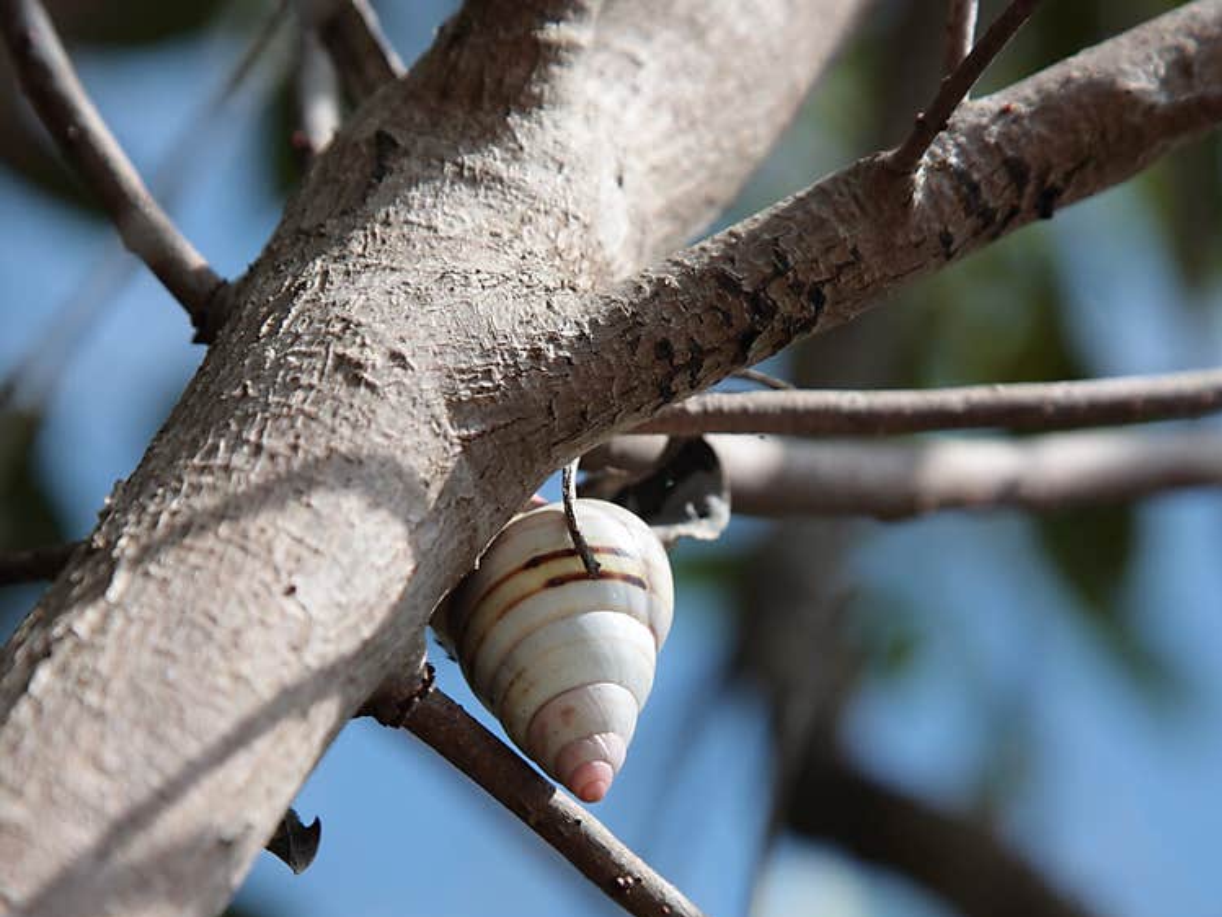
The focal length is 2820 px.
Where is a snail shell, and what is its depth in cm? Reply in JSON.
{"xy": [566, 637], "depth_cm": 43.4}
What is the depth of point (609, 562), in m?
0.444
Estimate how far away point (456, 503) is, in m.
0.401
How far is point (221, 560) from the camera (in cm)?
37.8
